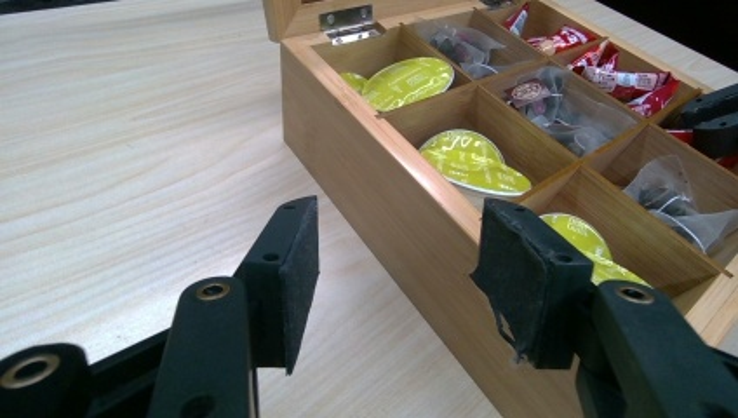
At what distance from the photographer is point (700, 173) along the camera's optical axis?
7.76 inches

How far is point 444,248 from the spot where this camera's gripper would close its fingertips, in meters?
0.052

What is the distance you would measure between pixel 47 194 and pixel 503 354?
10.05 inches

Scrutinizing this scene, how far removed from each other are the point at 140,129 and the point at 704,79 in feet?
1.824

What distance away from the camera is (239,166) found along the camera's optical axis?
24.6cm

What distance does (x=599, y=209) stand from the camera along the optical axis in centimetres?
17.7

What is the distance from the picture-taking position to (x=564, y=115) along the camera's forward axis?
229mm

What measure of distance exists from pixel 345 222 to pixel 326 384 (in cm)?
9.3

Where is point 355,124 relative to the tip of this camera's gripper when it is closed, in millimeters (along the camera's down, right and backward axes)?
(-47, -16, -65)

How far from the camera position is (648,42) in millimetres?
456

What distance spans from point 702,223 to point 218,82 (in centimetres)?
32.3

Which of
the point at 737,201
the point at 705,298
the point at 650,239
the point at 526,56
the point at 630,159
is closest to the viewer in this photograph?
the point at 705,298

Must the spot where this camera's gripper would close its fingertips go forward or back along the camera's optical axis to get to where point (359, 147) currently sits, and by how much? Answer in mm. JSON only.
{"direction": "forward", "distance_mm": 71}

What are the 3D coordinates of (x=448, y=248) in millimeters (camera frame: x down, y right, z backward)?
(16, 33, -157)

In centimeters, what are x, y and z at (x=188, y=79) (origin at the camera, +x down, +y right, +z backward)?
(-10.2, -14.1, -29.5)

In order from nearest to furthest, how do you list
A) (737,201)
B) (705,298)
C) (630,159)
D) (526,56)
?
(705,298) < (737,201) < (630,159) < (526,56)

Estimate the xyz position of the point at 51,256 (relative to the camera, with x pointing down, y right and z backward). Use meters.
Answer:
(0.024, -0.162, -0.191)

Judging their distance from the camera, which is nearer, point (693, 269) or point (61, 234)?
point (693, 269)

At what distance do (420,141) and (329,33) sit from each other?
0.280 ft

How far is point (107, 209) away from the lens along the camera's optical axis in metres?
0.213

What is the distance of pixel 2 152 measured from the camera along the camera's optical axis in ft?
0.748

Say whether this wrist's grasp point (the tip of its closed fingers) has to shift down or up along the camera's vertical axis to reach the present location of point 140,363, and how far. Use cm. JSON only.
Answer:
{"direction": "down", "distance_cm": 1.8}

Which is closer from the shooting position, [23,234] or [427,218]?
[427,218]

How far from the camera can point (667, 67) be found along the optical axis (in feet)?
0.833

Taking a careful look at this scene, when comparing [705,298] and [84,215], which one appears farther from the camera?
[84,215]

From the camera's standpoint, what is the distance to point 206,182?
234 mm

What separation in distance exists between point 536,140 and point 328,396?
0.523 feet
